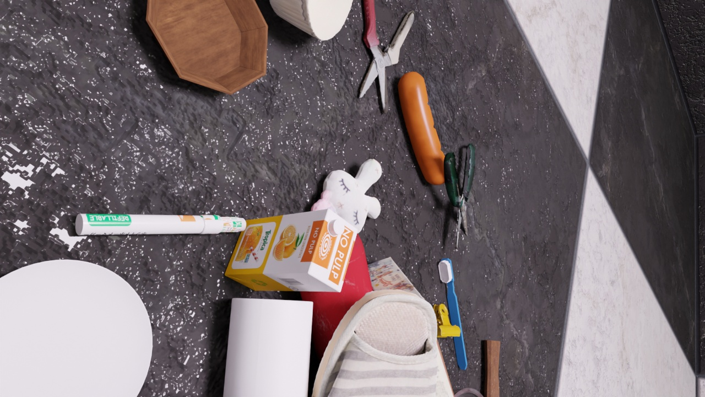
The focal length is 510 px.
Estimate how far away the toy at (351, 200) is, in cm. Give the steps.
Endpoints: (373, 158), (344, 220)
True span ≈ 7.8 cm
Apparent span = √((373 − 344)² + (220 − 158)²) = 68 px
Depth = focal length × true span ÷ apparent span = 510 × 7.8 ÷ 68 = 58.5 cm
